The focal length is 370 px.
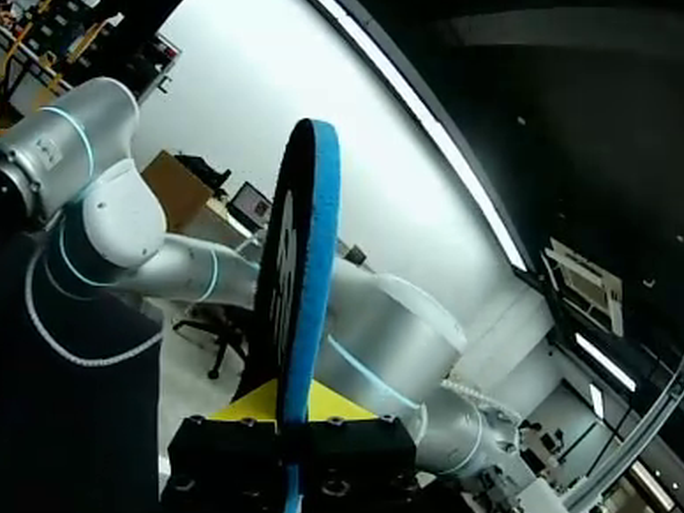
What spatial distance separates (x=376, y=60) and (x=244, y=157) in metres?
1.415

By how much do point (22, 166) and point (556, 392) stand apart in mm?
7757

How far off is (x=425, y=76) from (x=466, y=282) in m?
2.626

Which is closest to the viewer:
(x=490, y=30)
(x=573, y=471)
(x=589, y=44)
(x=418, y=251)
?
(x=589, y=44)

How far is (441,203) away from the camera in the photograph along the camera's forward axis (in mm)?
3949

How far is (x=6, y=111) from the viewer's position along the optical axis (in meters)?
2.042

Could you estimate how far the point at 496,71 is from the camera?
2996 millimetres

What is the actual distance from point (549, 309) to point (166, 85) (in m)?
5.397

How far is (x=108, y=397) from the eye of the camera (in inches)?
22.99

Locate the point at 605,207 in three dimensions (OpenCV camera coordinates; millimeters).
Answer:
(2684, -447, 3049)

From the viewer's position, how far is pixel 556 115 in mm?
2760

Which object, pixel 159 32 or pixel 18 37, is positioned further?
pixel 159 32

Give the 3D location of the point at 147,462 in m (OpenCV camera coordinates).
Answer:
(-0.342, 0.388, 0.539)

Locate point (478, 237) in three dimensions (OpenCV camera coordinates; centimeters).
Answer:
(167.9, -22.1, 435.0)

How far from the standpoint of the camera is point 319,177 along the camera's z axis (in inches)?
3.40

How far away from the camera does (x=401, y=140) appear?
3.488 metres

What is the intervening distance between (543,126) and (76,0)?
13.355 feet

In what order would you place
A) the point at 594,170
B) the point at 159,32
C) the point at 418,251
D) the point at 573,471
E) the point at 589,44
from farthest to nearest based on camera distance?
the point at 573,471, the point at 418,251, the point at 594,170, the point at 159,32, the point at 589,44

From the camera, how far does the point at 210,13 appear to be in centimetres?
239.2

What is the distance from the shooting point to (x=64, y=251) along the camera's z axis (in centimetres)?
30.7

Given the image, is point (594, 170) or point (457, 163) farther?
point (457, 163)

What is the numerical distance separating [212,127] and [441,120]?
79.00 inches

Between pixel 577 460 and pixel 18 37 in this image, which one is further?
pixel 577 460
